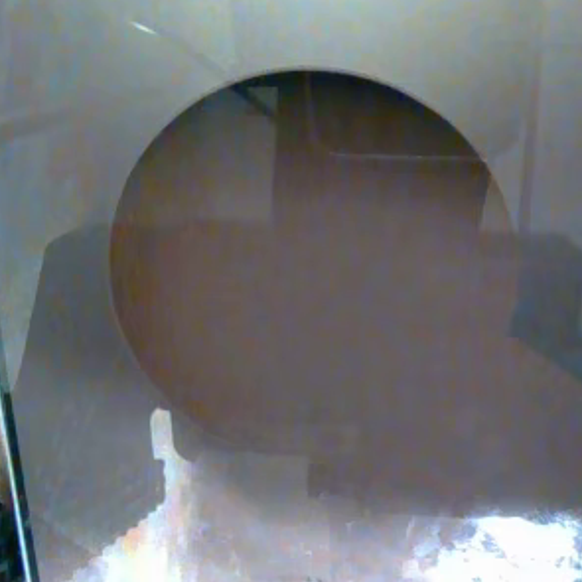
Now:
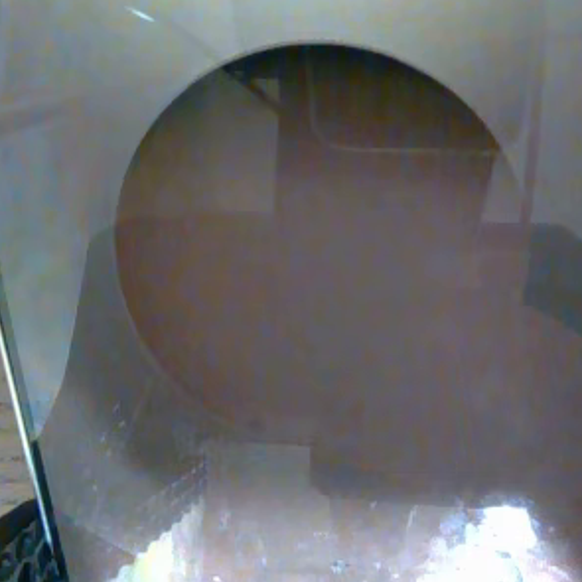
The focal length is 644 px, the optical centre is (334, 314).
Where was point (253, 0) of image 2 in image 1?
[268, 27]
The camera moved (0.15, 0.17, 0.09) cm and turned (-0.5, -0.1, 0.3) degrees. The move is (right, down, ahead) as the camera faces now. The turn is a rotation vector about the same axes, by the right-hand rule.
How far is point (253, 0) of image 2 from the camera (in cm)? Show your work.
Same point in image 1: (268, 27)
Lens distortion: small
Without the rotation = (268, 27) rotated by (0.5, 0.1, -0.3) degrees = (267, 21)
Shift in y = 21 − 0 = 21 px
Pixels from centre = 21 − 314 = -293 px
Depth = (focal length × move down − pixels from centre × move ahead) / shift = (644 × 0.17 − (-293) × 0.09) / 21 = (109.48 − (-26.37)) / 21 = 135.85 / 21 = 6.5 cm
